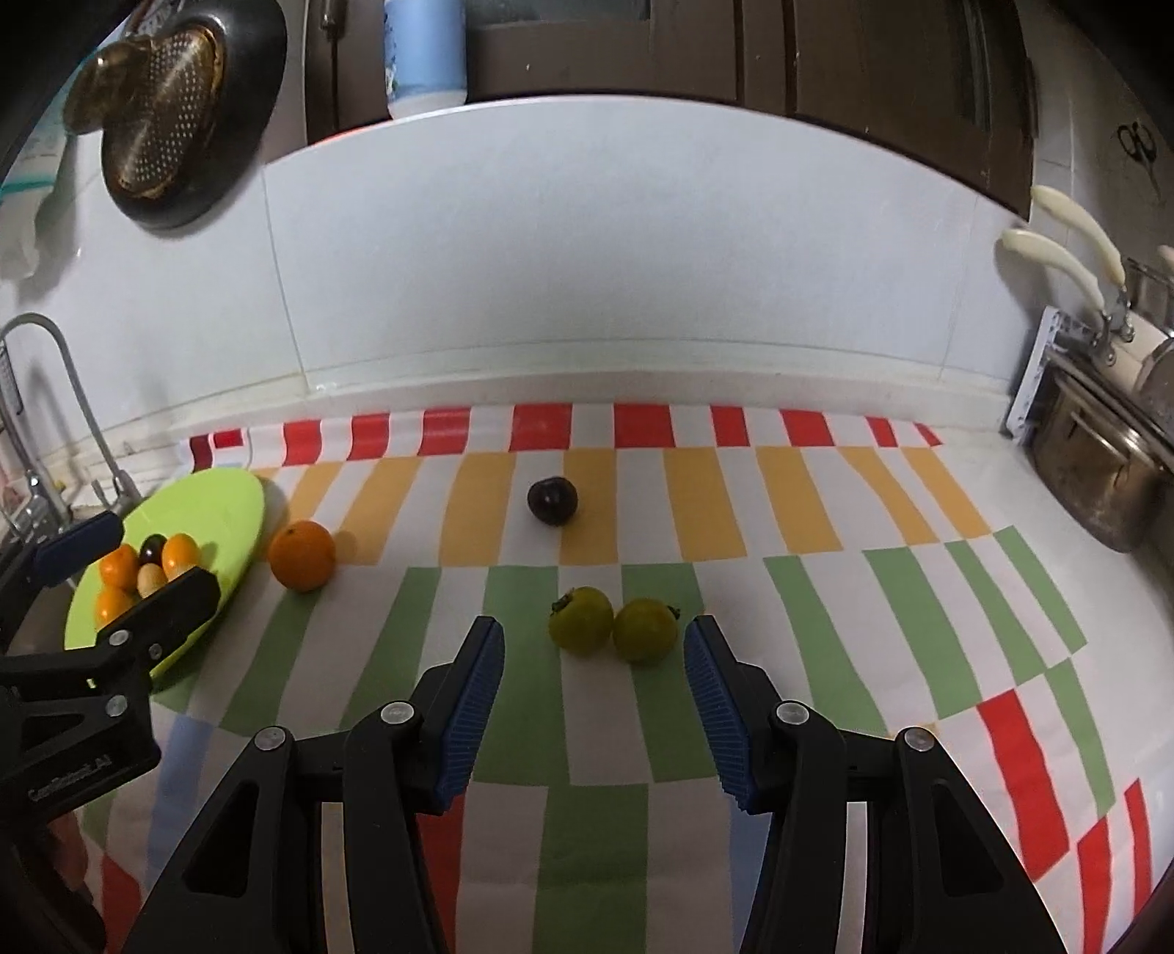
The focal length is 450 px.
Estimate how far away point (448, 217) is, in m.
0.252
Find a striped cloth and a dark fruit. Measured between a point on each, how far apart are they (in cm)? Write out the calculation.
Striped cloth: pixel (845, 564), depth ≈ 23.1 cm
Dark fruit: pixel (552, 498), depth ≈ 24.9 cm
Gap in the image plane ≈ 17.2 cm
Depth gap = 24.9 − 23.1 = 1.8 cm
Straight-line distance = √(gap in the image plane² + depth gap²) = √(17.2² + 1.8²) = 17.3 cm
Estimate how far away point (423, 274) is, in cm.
27.7
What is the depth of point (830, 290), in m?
0.295
